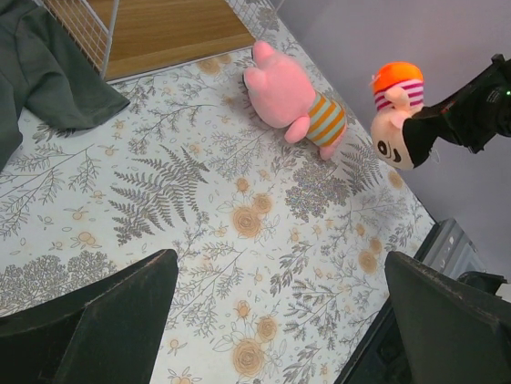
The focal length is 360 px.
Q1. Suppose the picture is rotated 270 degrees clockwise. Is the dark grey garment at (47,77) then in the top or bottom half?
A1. bottom

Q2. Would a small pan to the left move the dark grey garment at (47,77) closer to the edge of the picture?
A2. no

